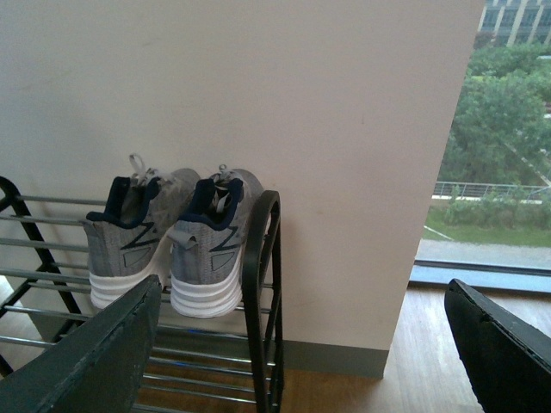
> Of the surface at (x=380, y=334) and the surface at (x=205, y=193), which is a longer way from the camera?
The surface at (x=380, y=334).
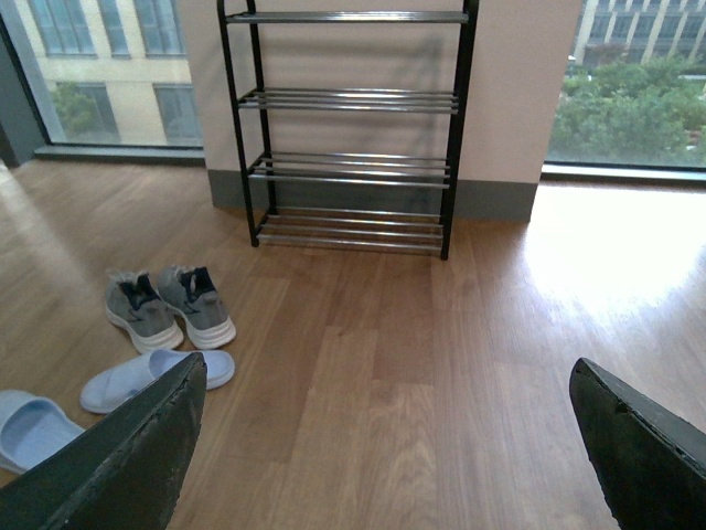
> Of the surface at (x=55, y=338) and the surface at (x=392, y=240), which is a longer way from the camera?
The surface at (x=392, y=240).
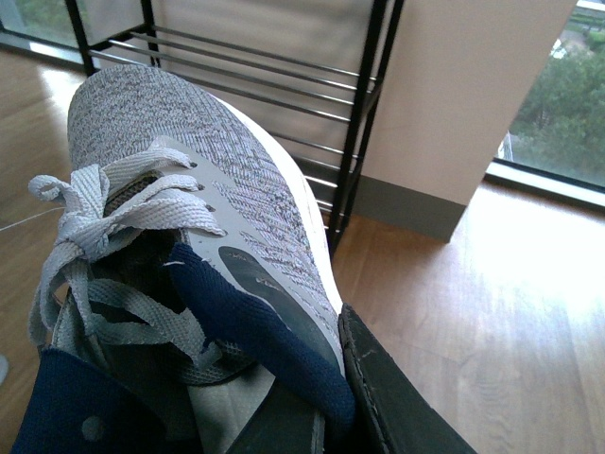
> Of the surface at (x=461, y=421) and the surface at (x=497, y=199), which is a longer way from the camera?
The surface at (x=497, y=199).
